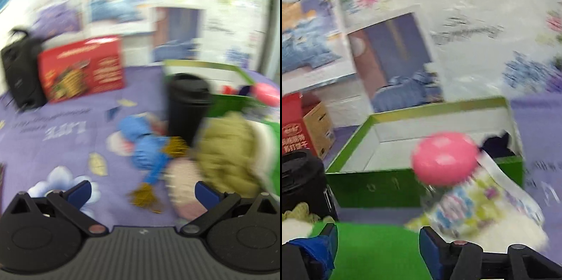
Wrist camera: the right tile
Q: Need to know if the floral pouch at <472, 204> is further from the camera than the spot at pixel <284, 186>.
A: no
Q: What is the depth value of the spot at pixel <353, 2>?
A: 20.1 inches
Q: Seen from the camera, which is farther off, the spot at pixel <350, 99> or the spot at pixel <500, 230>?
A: the spot at pixel <350, 99>
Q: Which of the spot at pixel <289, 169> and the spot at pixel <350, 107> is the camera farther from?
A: the spot at pixel <350, 107>
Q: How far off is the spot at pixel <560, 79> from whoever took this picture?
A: 21.2 inches
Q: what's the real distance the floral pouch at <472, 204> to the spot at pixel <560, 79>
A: 18.3 inches
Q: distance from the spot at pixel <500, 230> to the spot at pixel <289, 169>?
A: 9.1 inches
